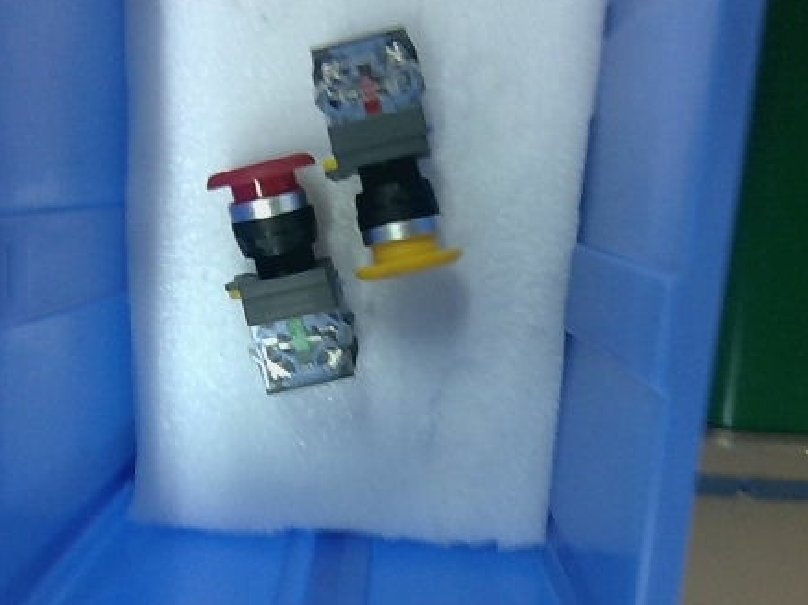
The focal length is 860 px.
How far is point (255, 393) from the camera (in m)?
0.32
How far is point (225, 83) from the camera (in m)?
0.30
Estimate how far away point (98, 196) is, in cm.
29.7
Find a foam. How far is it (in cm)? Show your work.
Location: (428, 445)
Edge pixels: (130, 244), (572, 244)
Size in the image = 572 - 130 = 442 px
Physical size ≈ 16.3 cm
Depth = focal length × physical size / size in the image = 860 × 16.3 / 442 = 31.7 cm
